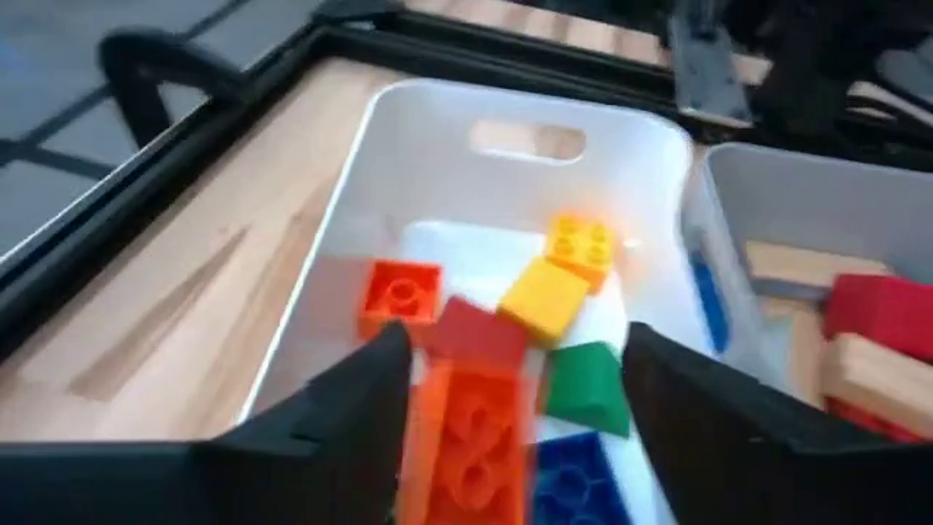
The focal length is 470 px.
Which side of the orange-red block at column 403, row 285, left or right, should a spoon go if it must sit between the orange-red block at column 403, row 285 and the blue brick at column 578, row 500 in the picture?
Right.

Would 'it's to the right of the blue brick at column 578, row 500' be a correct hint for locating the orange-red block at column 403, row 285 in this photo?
No.

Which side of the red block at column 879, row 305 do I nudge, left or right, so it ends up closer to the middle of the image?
Right.

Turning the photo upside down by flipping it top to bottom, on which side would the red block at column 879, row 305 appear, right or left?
Right.

